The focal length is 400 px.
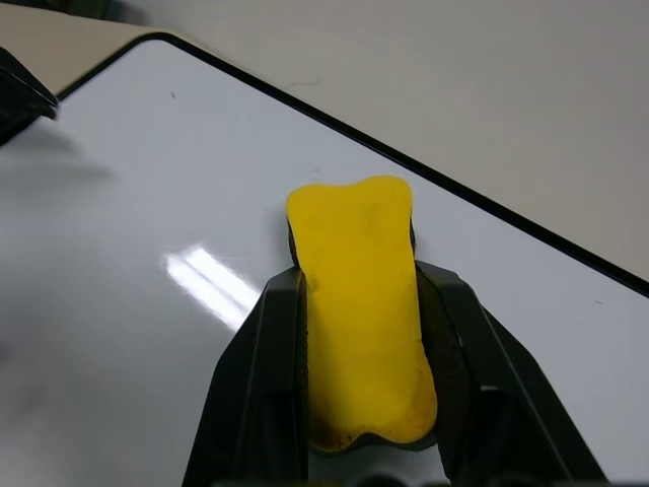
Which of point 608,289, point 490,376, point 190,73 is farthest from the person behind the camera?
point 190,73

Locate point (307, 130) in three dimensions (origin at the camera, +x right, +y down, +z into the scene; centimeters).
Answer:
(-0.4, -4.2, 15.0)

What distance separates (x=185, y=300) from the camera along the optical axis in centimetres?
12.2

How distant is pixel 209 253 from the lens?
129 millimetres

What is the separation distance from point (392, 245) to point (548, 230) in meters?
0.063

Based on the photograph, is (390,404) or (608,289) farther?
(608,289)

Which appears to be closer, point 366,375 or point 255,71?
point 366,375

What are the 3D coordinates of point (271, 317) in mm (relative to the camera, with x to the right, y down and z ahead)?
(-9, 14, 77)

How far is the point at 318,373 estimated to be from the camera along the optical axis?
3.36 inches

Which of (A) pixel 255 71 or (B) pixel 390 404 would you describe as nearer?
(B) pixel 390 404

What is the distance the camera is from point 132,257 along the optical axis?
12.8cm

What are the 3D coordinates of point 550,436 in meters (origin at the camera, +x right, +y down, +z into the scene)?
(0.033, 0.028, 0.057)

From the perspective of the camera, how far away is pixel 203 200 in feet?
0.452

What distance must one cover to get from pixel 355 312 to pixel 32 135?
0.466ft

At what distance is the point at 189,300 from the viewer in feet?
0.400

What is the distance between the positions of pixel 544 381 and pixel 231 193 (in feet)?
0.351

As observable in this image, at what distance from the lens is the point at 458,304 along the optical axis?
0.078 m

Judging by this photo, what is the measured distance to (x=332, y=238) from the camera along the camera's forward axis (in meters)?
0.103

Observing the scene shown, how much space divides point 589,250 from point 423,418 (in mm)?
87

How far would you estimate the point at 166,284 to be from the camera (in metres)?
0.124

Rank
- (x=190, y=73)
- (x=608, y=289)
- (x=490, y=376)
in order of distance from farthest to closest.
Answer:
(x=190, y=73)
(x=608, y=289)
(x=490, y=376)

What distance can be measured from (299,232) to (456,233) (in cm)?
5.3
